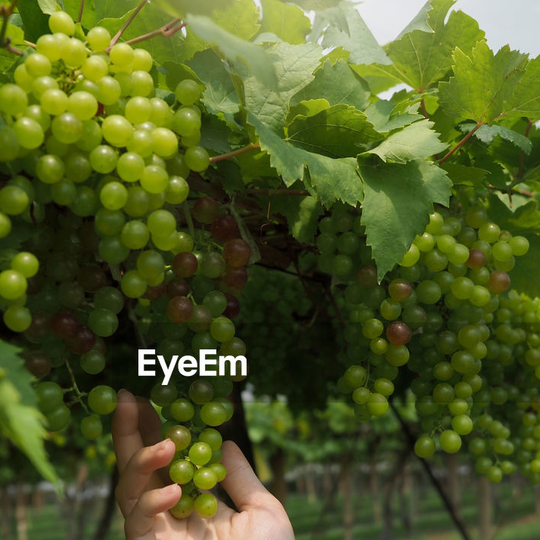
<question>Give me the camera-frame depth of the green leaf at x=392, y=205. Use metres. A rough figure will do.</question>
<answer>~0.77 m</answer>
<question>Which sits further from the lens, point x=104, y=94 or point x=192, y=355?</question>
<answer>point x=192, y=355</answer>
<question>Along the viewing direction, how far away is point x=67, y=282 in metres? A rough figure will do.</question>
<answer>~0.74 m</answer>
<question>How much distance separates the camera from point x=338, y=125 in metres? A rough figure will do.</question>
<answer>~0.77 m</answer>
